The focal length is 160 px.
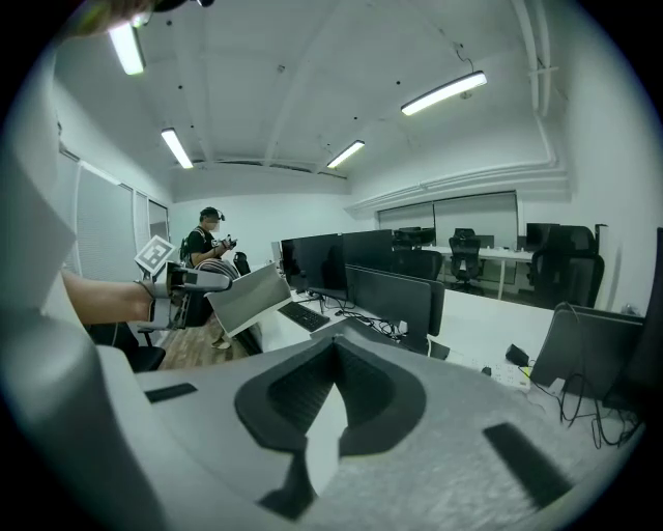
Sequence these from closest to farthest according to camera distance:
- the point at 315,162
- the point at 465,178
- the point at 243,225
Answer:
1. the point at 465,178
2. the point at 243,225
3. the point at 315,162

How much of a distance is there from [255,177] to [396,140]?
3.830m

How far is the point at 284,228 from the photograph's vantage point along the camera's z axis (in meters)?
4.238

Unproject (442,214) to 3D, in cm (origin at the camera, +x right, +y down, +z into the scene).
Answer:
(258.8, -112.3, 310.8)

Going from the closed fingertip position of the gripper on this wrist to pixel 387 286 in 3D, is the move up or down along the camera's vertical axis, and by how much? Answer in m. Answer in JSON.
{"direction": "down", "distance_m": 0.062}

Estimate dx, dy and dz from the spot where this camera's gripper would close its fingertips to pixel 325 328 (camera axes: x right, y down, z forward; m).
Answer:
(-0.023, 0.276, 0.634)

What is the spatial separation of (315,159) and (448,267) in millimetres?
4522

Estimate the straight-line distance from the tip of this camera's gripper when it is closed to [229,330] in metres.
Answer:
0.264

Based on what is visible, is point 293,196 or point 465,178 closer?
point 465,178

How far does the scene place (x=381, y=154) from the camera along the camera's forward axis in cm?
367.9

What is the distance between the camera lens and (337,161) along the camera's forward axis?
3226 mm

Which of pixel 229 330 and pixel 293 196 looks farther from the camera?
pixel 293 196

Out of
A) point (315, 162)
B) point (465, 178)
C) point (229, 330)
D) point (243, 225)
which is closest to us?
point (229, 330)

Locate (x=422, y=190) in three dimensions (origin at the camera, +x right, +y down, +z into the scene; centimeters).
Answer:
(198.1, -158.1, 297.0)

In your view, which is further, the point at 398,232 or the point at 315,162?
the point at 315,162

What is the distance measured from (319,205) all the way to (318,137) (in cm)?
204.0

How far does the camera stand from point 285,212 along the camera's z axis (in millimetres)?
4265

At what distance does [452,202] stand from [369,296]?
3536mm

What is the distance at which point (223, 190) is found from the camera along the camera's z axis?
3433mm

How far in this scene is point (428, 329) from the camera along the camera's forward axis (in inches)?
21.57

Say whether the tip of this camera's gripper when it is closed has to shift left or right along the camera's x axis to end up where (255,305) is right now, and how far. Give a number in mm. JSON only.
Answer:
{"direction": "left", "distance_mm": 154}

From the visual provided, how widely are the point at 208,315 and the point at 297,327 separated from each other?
0.616m

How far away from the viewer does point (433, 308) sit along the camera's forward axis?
537 mm

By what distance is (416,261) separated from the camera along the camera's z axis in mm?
1413

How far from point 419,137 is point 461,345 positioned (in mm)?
3997

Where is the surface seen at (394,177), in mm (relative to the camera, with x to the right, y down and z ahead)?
(1606, -2180, 3584)

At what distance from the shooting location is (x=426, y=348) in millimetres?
489
